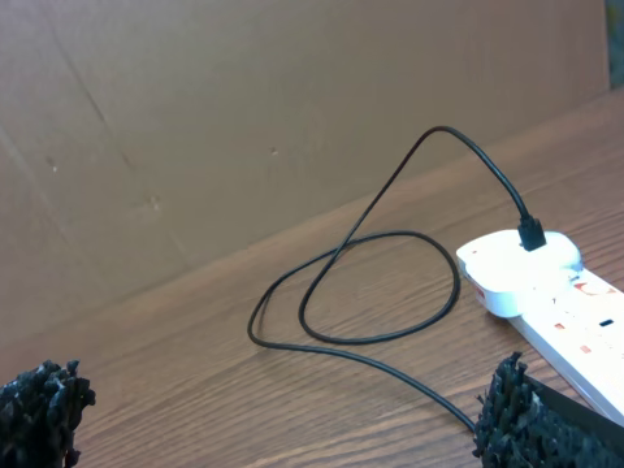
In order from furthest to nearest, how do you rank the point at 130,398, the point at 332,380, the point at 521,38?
the point at 521,38 > the point at 130,398 > the point at 332,380

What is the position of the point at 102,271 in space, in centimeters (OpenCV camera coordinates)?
(-32.7, 5.8, 63.6)

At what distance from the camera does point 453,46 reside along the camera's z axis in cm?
57.1

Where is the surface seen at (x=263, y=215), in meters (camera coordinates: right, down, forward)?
(-0.074, -0.028, 0.631)

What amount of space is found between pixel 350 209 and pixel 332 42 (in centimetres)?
22.6

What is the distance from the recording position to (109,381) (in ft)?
1.529

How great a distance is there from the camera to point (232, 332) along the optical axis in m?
0.458

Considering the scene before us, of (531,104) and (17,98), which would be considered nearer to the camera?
(17,98)

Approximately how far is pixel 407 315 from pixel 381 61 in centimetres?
35.7

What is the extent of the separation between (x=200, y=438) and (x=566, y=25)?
0.663 meters

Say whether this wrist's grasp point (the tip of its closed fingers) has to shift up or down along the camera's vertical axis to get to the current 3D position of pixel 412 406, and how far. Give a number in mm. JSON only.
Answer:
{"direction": "down", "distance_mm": 85}

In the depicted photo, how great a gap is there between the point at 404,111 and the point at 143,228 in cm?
41.6

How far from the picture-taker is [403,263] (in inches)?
17.66

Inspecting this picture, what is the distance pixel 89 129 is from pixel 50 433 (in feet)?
1.867

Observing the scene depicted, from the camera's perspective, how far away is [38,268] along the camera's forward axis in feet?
2.040

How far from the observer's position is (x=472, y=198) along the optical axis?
511 millimetres

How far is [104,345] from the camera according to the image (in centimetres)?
54.3

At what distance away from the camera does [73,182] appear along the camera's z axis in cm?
58.0

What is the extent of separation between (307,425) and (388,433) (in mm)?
63

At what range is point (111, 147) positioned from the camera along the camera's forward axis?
56.8 cm

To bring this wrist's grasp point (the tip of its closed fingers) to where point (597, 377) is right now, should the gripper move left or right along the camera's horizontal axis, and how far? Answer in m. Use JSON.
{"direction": "right", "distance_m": 0.165}

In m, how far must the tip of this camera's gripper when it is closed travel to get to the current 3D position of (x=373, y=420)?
0.231

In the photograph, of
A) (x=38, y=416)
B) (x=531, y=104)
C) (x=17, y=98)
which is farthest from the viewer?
(x=531, y=104)

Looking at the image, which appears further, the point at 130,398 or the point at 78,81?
the point at 78,81

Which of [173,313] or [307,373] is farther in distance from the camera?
[173,313]

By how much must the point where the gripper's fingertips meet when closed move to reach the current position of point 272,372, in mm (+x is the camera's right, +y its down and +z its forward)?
(-30, 90, 284)

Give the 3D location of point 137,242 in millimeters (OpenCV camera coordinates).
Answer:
(-266, 13, 626)
